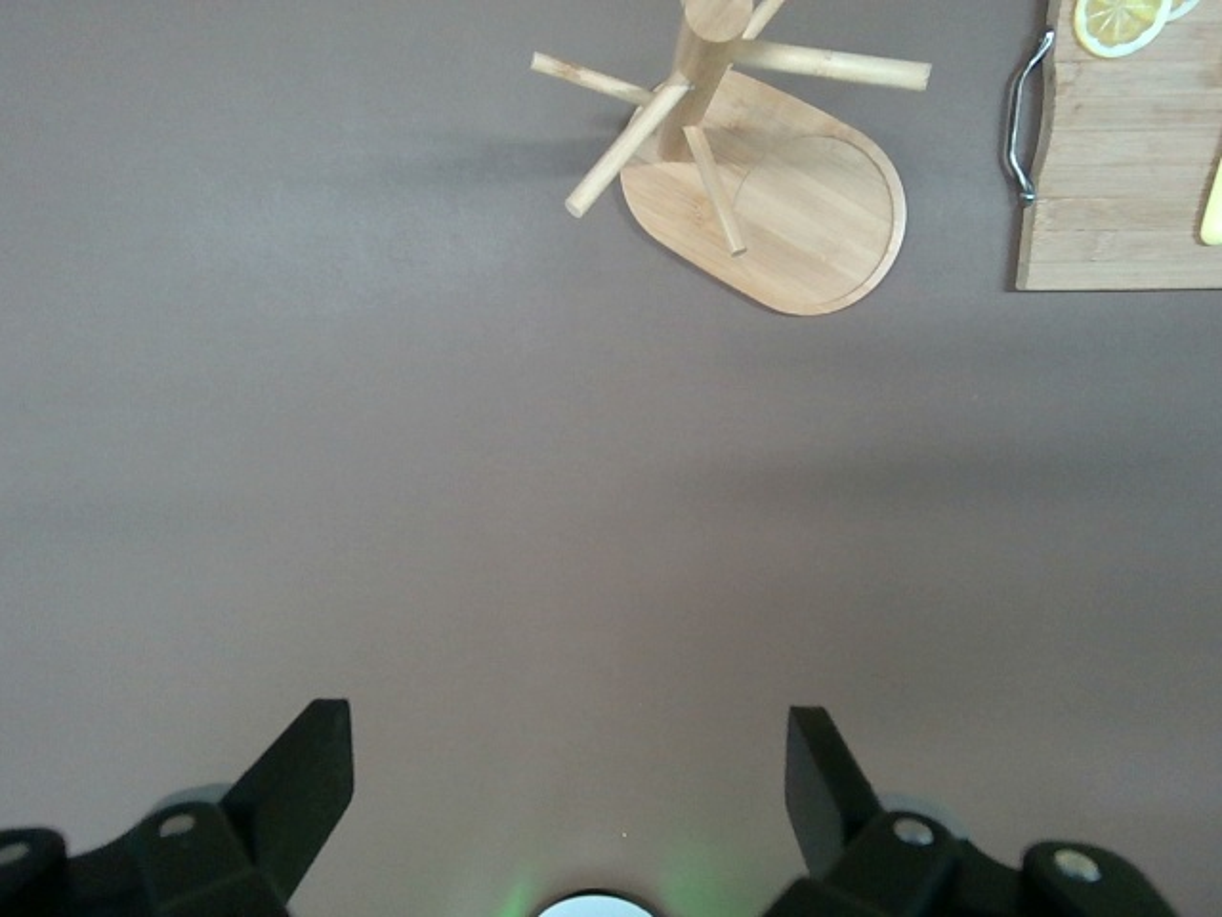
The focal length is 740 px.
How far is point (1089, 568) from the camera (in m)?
0.619
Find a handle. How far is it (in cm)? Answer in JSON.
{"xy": [1051, 37], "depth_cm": 51.2}
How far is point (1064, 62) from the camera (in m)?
0.511
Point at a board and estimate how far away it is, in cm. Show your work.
Pixel: (1131, 132)
Opposite edges: (1118, 58), (1118, 289)
Apparent size = 289 - 58 = 231 px
Physical size ~ 15.8 cm
Depth = focal length * physical size / apparent size = 740 * 15.8 / 231 = 50.6 cm
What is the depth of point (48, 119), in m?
0.538
